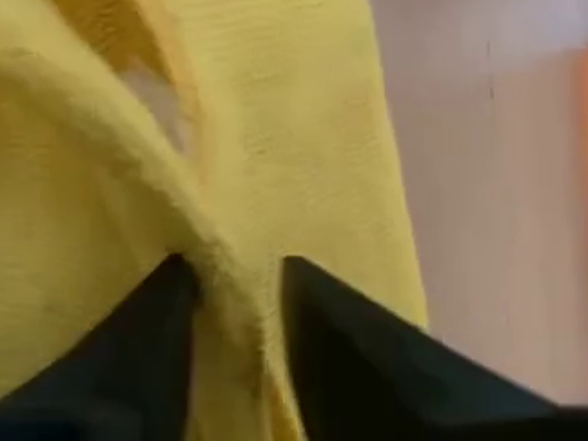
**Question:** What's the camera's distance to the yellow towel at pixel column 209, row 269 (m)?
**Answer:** Roughly 0.099 m from the viewpoint.

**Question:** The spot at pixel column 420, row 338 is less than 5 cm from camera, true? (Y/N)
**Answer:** N

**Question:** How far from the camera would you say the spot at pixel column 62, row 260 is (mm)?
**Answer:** Roughly 104 mm.

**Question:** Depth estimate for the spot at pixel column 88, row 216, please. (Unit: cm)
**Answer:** It's about 10.7 cm away.

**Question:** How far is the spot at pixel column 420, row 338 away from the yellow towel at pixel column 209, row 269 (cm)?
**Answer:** About 3.7 cm, straight-line.

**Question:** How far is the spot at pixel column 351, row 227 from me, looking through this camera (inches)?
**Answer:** Close to 5.9 in.

